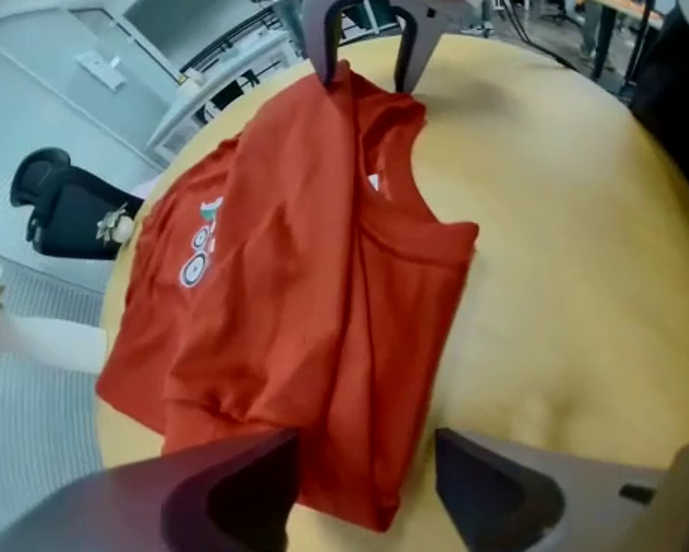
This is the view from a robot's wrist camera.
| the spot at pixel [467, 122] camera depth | 161 mm |
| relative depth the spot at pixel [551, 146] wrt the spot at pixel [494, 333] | 27 mm |
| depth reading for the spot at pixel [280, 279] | 142 mm |
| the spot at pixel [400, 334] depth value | 117 mm |
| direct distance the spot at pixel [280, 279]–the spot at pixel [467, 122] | 192 mm |
